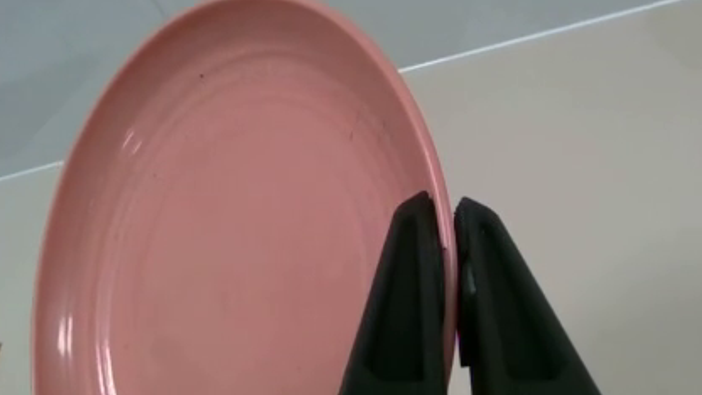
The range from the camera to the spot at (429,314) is 9 cm.
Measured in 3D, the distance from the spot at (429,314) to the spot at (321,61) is 9 cm.
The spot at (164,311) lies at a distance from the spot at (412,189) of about 10 cm.
